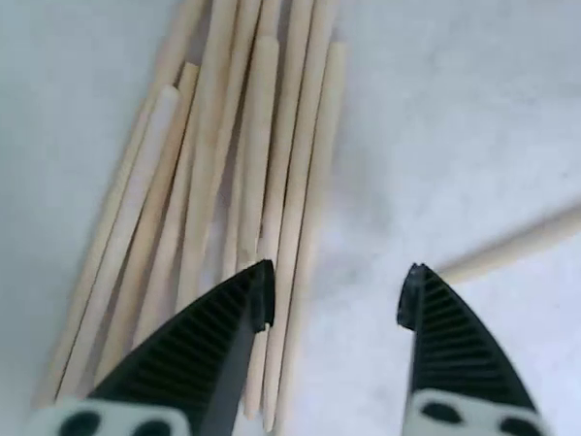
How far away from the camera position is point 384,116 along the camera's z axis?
12.4 centimetres

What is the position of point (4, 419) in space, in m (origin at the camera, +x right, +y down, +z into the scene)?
(-0.109, 0.076, 0.168)

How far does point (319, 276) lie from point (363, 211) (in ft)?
0.085

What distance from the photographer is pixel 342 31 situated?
0.118 meters

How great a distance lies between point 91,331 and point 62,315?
12 millimetres

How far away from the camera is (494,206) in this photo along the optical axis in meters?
0.130

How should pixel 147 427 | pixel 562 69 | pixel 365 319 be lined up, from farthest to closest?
pixel 365 319
pixel 562 69
pixel 147 427

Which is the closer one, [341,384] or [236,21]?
[236,21]

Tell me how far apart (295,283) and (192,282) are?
33 millimetres

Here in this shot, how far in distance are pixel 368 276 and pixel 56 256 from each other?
0.101 m

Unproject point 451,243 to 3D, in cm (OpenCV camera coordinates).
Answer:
(5.0, 0.8, 13.5)

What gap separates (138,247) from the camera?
141 mm

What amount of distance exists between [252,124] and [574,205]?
0.323ft

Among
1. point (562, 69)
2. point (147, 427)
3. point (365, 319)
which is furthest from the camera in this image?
point (365, 319)

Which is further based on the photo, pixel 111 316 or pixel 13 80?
pixel 111 316

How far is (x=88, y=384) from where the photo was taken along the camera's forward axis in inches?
6.26

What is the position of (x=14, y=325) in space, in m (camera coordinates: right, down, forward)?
(-0.095, 0.037, 0.153)

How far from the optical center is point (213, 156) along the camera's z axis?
13.0 cm

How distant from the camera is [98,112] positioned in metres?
0.129

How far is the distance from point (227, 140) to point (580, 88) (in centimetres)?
10.0

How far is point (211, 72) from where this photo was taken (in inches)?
4.84

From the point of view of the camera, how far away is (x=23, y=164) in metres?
0.135

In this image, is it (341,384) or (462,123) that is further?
(341,384)
